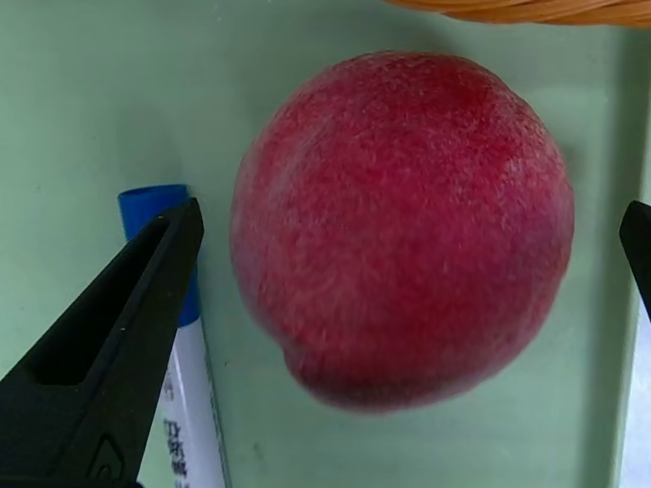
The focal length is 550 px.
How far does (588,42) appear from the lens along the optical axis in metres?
0.138

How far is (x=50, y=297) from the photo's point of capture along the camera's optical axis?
0.176 m

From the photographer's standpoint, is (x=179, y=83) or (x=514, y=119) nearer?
(x=514, y=119)

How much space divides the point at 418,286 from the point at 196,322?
9.5 cm

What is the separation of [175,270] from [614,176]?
11.5cm

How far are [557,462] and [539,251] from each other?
0.341 ft

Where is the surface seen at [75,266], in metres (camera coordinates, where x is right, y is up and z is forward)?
(-0.076, -0.007, 0.173)

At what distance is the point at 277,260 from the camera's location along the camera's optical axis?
0.311ft

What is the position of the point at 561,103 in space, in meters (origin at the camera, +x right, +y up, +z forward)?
(0.063, 0.037, 0.143)

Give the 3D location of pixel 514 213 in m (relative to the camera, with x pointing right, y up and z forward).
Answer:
(0.031, 0.005, 0.090)

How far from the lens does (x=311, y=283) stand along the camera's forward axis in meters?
0.093

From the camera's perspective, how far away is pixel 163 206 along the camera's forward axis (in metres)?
0.152

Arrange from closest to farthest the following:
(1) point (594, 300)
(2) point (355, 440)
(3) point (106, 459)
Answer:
1. (3) point (106, 459)
2. (1) point (594, 300)
3. (2) point (355, 440)

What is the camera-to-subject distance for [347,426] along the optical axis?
6.79 inches

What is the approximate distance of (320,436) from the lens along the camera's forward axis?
0.573 ft

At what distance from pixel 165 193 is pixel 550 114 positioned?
106mm

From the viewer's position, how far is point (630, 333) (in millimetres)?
154

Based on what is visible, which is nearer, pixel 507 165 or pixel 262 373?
pixel 507 165

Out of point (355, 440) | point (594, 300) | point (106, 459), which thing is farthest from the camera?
point (355, 440)

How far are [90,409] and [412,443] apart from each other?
0.118 m

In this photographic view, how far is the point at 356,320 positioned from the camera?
3.62 inches

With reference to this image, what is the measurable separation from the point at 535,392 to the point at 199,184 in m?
0.117
